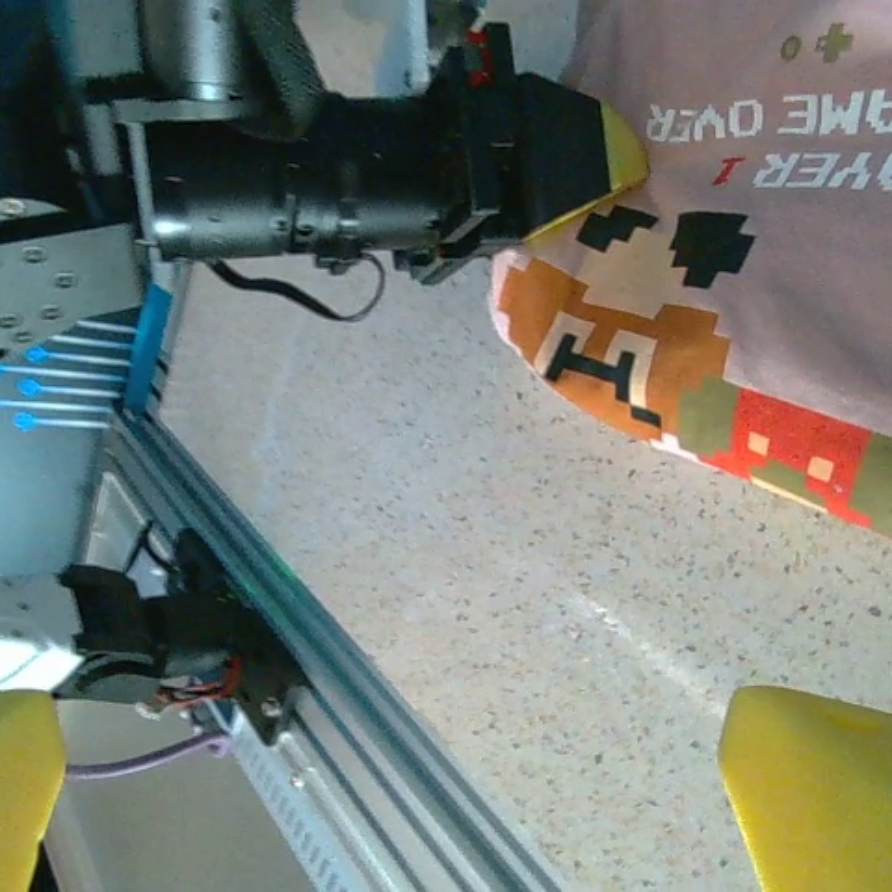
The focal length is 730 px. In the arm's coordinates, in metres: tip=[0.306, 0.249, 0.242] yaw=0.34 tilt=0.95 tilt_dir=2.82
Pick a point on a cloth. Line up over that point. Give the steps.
Cloth: at (757, 314)
Where the gripper would land: (889, 580)
Gap right in the picture: about -0.021 m
Gap up in the picture: about 0.088 m
Picture right, in the arm's axes = (cos(yaw), sin(yaw)) = (cos(0.34), sin(0.34)) = (0.943, 0.333)
Picture up, in the arm's axes = (-sin(yaw), cos(yaw)) = (-0.333, 0.943)
Move = gap right * picture right + gap up * picture up = -0.021 * (0.943, 0.333) + 0.088 * (-0.333, 0.943) = (-0.049, 0.076) m
Goal = tip + move = (0.306, 0.249) + (-0.049, 0.076) = (0.257, 0.325) m
Length of the move = sqrt((-0.049)^2 + 0.076^2) = 0.090 m
Lined up before moving (within 0.02 m)? 0.090 >= 0.02, so no
